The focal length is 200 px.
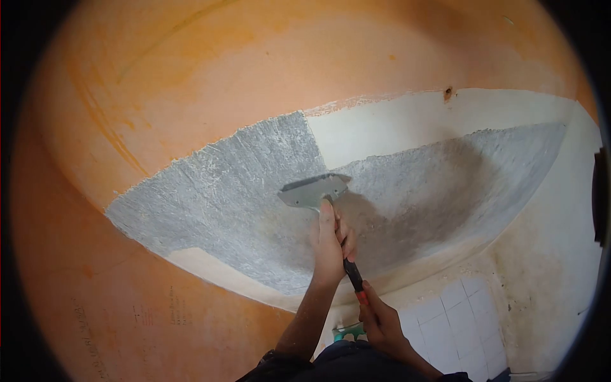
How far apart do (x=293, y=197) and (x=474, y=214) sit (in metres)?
0.74

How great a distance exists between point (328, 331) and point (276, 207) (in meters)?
1.73

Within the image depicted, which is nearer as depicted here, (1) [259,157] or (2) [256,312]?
(1) [259,157]

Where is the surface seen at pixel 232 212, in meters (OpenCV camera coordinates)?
(-0.138, 0.027, 0.336)

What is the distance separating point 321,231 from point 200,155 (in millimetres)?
203

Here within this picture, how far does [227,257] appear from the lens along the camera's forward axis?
1.561 ft

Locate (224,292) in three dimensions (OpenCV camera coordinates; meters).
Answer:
(-0.357, 0.403, 0.704)

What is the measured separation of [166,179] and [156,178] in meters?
0.02

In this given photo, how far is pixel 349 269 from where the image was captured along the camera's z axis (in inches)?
11.70

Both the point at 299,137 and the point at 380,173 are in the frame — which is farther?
the point at 380,173

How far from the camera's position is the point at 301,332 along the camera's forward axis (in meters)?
0.30

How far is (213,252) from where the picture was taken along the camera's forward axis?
17.52 inches

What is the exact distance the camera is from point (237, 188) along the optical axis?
11.64 inches

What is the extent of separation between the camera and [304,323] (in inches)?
11.73

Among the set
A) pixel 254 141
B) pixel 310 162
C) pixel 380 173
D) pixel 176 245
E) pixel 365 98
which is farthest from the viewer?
pixel 176 245

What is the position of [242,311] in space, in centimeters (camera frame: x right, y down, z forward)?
(-30.8, 52.9, 75.9)

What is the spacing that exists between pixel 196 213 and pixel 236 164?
0.15m

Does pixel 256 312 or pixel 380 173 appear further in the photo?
pixel 256 312

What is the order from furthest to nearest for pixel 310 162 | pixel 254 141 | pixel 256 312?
pixel 256 312, pixel 310 162, pixel 254 141

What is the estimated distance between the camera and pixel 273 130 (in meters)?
0.23

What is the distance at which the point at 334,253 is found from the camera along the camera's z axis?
0.28m

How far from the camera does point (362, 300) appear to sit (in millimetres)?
296

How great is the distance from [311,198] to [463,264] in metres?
2.32
